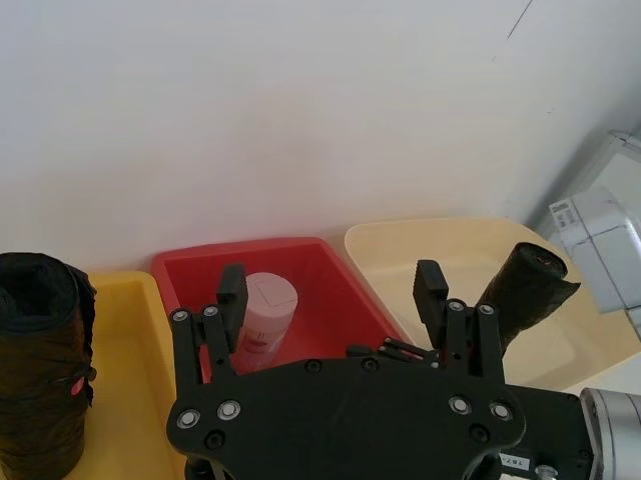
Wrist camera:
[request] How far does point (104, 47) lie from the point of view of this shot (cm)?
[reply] approx. 22.3 cm
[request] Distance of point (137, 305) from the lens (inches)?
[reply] approx. 12.9 in
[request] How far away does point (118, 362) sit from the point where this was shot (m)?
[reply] approx. 0.318 m
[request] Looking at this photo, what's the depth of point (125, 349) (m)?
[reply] approx. 0.329 m
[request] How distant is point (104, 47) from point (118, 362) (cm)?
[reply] approx. 23.4 cm
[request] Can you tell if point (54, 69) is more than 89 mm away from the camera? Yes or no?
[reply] yes
